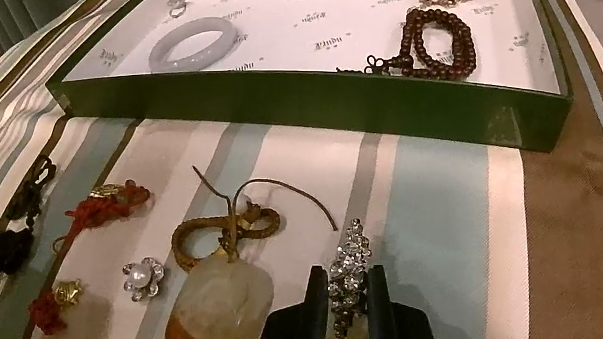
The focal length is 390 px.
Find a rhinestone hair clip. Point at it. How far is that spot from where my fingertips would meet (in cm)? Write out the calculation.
Where the fingertips would meet: pixel (351, 291), depth ≈ 12.9 cm
Rhinestone hair clip: pixel (351, 265), depth ≈ 12.6 cm
Ahead = object depth − fingertip depth = 12.6 − 12.9 = -0.3 cm
Right of the fingertips ≈ 0.0 cm
Down from the fingertips ≈ -1.0 cm
Total distance = √(ahead² + right² + down²) = √((-0.3)² + 0.0² + (-1.0)²) = 1.0 cm
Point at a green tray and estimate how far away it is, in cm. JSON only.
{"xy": [311, 107], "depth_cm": 17.8}
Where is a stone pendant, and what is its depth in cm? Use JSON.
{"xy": [218, 311], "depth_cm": 12.8}
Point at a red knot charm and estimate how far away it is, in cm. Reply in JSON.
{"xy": [100, 212], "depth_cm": 16.6}
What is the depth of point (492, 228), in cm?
14.6
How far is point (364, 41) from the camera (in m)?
0.235
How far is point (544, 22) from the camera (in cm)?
18.3
